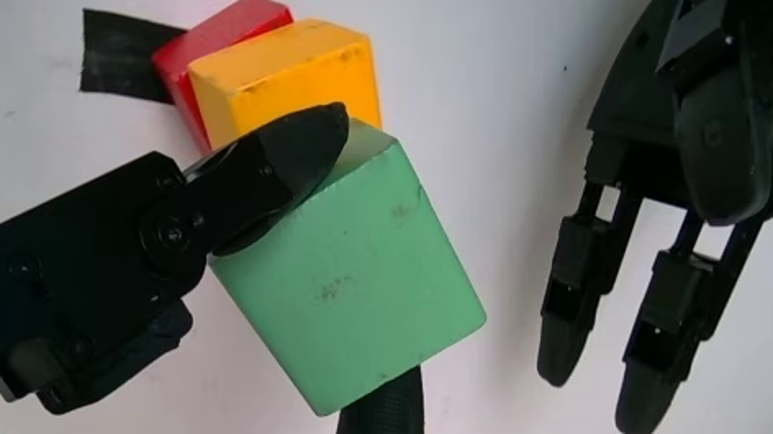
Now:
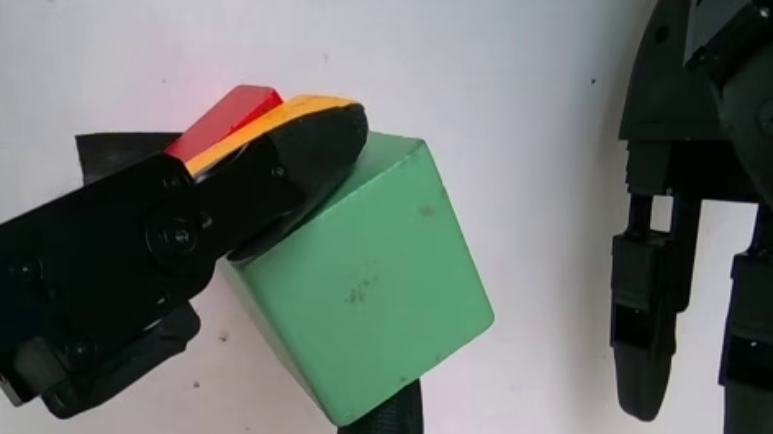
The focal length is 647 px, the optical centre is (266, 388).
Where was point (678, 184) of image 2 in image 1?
[627, 180]
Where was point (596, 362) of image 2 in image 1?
[520, 329]
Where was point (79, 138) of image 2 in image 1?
[86, 12]
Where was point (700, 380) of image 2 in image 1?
[603, 362]
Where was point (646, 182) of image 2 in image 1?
[600, 172]
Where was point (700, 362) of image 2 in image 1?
[606, 346]
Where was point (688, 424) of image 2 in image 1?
[585, 400]
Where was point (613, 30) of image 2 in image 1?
[599, 21]
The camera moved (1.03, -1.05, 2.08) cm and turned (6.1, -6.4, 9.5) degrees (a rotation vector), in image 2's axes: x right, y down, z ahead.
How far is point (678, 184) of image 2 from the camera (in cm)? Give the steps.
In image 1: (627, 180)
Lens distortion: small
Corrected for the turn = (627, 180) rotated by (-6.1, 6.4, -9.5) degrees = (677, 178)
Shift in y = 178 − 184 = -6 px, too small to triangulate
Depth ≈ 23.6 cm
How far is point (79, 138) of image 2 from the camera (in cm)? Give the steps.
In image 1: (86, 12)
Lens distortion: small
Corrected for the turn = (86, 12) rotated by (-6.1, 6.4, -9.5) degrees = (120, 133)
Shift in x = 120 − 79 = 41 px
Pixels from centre = 120 − 266 = -146 px
Depth = (focal length × move right − pixels from centre × move ahead) ÷ shift = (647 × 1.03 − (-146) × 2.08) ÷ 41 = (666.41 − (-303.68)) ÷ 41 = 970.09 ÷ 41 = 23.7 cm
